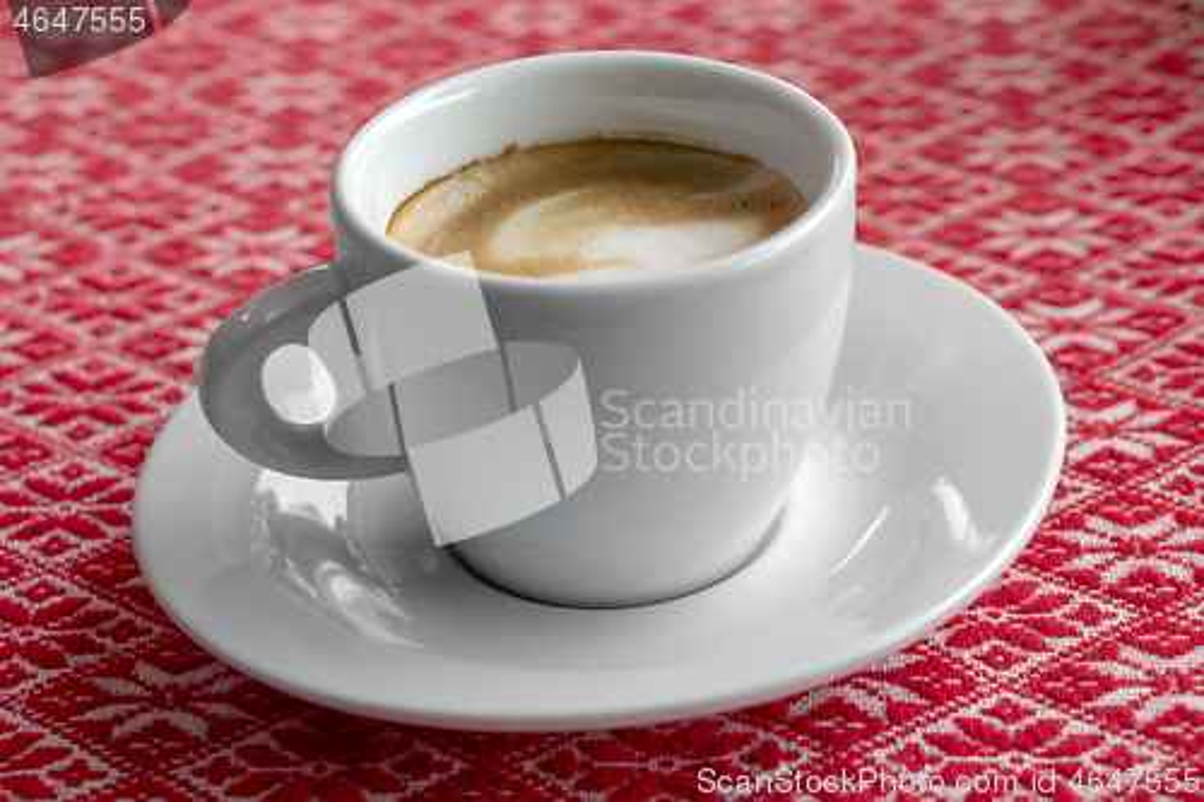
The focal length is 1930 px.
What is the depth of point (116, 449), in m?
0.376
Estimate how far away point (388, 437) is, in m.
0.310
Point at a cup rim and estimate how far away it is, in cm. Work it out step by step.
Pixel: (620, 282)
Opposite edges: (331, 181), (856, 172)
Apparent size = sqrt((856 - 331)**2 + (181 - 172)**2) = 525 px
Physical size ~ 7.9 cm
Distance from the camera = focal length * physical size / apparent size = 1930 * 7.9 / 525 = 29.0 cm
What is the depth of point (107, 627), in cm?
32.5
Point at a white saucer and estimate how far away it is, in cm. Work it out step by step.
Pixel: (641, 661)
Opposite edges: (193, 632), (1053, 473)
Apparent size = sqrt((1053 - 193)**2 + (632 - 473)**2) = 875 px
Physical size ~ 13.6 cm
Distance from the camera = focal length * physical size / apparent size = 1930 * 13.6 / 875 = 30.0 cm
